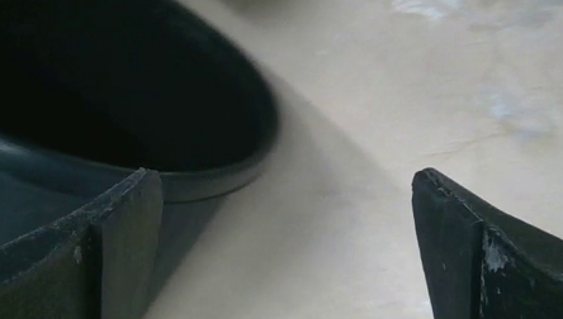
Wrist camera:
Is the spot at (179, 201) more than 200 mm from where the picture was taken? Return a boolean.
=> true
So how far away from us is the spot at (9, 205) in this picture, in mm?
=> 223 mm
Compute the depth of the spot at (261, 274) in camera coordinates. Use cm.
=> 41.7 cm
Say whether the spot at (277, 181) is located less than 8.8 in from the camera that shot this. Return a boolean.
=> false
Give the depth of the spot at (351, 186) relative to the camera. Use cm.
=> 37.6 cm
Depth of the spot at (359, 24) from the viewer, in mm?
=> 356 mm
